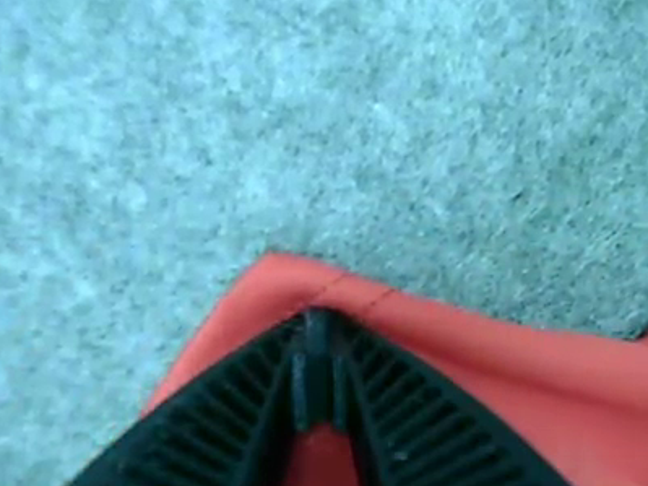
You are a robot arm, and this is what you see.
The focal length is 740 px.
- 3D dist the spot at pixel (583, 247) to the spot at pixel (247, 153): 6 cm
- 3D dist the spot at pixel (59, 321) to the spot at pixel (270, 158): 4 cm
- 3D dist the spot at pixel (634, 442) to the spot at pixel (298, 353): 6 cm
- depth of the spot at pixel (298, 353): 11 cm
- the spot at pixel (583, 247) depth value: 13 cm
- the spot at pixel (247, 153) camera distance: 11 cm
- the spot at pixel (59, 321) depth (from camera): 11 cm
